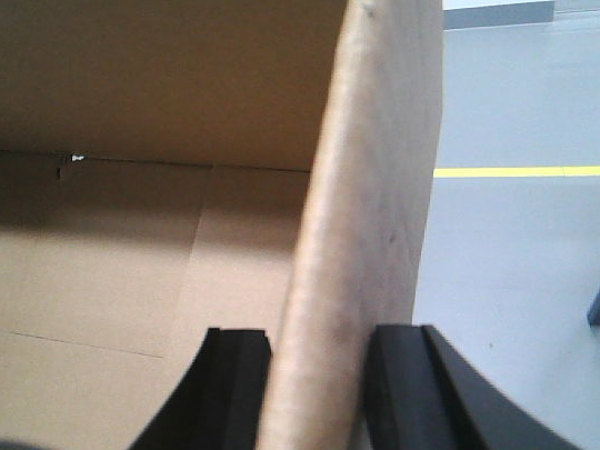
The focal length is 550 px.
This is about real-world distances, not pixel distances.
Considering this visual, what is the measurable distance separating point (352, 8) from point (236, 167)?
27.9 cm

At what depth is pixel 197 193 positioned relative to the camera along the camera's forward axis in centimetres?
38.0

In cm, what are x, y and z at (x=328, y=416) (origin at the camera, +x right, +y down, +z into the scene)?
(0.4, 3.0, 8.7)

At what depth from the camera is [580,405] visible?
1.031 meters

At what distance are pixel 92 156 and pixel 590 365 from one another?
0.966 metres

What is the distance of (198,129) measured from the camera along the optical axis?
0.318 m

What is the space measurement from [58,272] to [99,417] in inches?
3.85

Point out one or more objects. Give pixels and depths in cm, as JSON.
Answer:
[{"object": "box", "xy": [126, 252], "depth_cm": 36.9}]

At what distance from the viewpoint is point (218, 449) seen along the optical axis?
0.272 ft

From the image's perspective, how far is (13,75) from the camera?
0.291m

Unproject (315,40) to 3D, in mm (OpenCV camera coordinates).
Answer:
(6, -71, 211)

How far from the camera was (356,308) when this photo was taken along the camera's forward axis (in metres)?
0.099

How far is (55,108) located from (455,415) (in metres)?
0.309

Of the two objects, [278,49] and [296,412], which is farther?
[278,49]

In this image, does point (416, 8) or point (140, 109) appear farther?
point (140, 109)

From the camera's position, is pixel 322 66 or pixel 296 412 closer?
pixel 296 412

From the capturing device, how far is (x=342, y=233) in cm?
9.5

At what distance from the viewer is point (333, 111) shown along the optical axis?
9.9 cm
